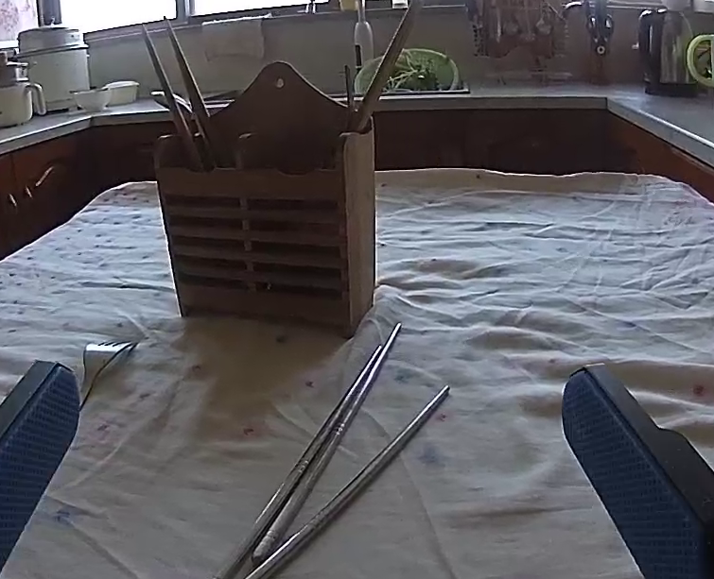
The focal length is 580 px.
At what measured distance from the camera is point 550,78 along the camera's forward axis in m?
1.612

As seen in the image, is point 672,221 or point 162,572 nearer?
point 162,572

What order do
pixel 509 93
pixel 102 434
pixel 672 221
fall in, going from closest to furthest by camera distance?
1. pixel 102 434
2. pixel 672 221
3. pixel 509 93

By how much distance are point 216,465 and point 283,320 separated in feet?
0.518

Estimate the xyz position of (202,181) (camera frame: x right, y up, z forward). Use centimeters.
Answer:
(-10.7, 7.3, 39.0)

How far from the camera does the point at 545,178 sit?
0.679 m

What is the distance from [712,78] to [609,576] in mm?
1106

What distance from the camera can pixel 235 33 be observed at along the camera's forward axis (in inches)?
73.39

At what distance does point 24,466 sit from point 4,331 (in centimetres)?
38.9

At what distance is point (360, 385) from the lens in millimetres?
342

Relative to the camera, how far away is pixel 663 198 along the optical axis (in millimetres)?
605

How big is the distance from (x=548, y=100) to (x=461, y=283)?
3.310ft

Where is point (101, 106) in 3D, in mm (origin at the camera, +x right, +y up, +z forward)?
(-806, 561, 1645)

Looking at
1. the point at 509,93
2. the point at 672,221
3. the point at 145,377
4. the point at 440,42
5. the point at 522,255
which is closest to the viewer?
the point at 145,377

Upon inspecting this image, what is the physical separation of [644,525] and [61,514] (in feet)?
0.825

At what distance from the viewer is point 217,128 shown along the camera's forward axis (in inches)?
17.12

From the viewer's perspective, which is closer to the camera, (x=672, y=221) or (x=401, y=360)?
(x=401, y=360)

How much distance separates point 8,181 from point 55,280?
3.087 feet

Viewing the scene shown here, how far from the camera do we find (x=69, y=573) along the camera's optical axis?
205 millimetres

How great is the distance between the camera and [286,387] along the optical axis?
0.344m

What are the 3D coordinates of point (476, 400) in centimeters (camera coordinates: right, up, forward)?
(6.7, -6.4, 32.3)

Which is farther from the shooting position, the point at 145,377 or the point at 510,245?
the point at 510,245

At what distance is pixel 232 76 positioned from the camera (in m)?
1.922
